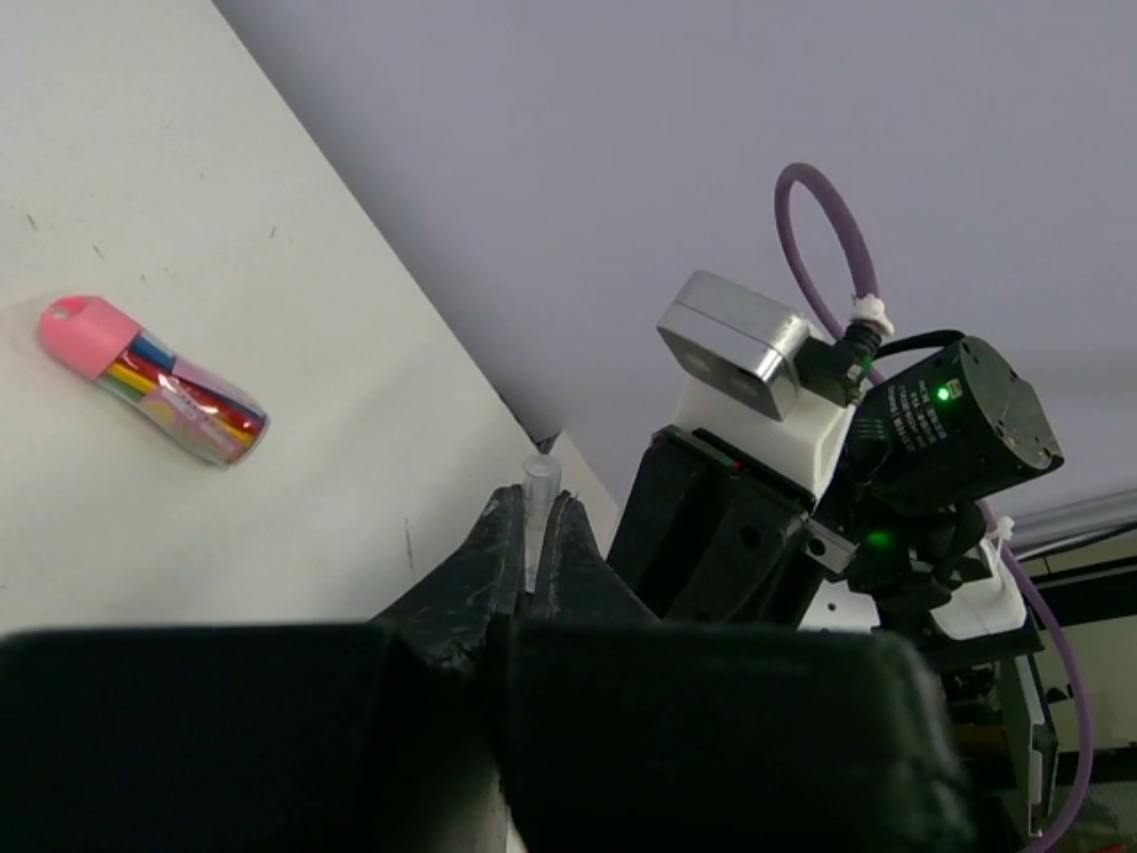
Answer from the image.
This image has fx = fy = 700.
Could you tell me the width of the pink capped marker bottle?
0.038 m
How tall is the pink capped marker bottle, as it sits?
0.046 m
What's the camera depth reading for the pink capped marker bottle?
0.427 m
